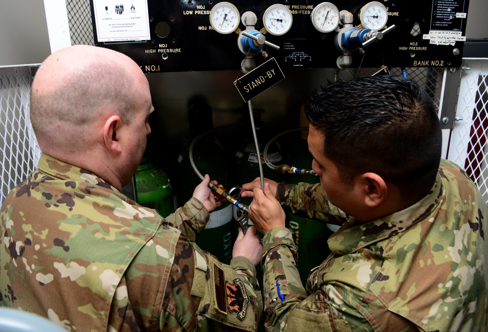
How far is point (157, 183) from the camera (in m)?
1.177
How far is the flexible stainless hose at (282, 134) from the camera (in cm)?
121.0
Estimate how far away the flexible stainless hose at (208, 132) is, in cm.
118.9
